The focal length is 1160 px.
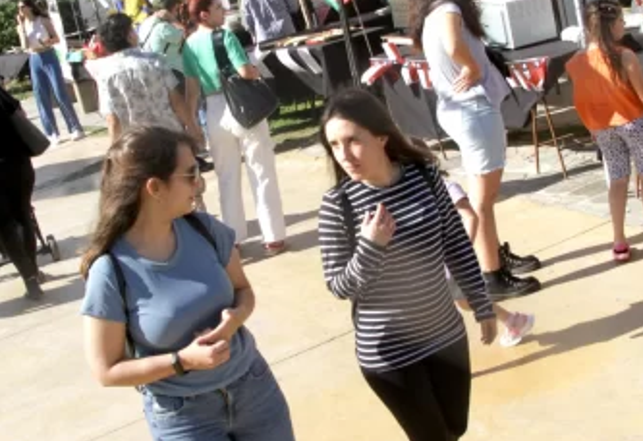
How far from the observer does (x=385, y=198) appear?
11.8 ft

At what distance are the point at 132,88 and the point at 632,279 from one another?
312 centimetres

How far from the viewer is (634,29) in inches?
309

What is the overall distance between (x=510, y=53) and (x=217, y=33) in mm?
2208

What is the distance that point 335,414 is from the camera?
523cm

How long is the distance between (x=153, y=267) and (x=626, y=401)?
241 centimetres

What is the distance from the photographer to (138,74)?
22.8 ft

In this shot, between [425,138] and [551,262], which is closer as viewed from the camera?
[551,262]

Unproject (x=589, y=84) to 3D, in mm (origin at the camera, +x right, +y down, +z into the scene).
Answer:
(1395, -708, 5959)

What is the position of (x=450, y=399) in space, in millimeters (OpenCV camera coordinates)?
(409, 563, 3663)

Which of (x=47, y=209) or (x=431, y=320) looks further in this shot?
(x=47, y=209)

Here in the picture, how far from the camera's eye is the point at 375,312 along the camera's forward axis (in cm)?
356

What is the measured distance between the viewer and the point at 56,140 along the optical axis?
1513 centimetres

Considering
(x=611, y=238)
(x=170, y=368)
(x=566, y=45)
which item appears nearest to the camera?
(x=170, y=368)

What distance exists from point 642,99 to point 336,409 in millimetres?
2217

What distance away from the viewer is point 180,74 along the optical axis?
7.46 metres

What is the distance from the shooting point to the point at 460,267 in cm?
370

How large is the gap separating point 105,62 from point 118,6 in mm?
10000

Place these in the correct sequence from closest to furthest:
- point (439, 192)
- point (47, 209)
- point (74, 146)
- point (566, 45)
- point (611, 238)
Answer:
1. point (439, 192)
2. point (611, 238)
3. point (566, 45)
4. point (47, 209)
5. point (74, 146)

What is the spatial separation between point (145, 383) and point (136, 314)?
186 millimetres

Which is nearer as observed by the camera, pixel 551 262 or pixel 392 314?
pixel 392 314

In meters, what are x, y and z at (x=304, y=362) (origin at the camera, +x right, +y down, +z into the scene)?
(-0.09, 0.72, 5.94)

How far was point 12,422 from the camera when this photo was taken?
6056 mm
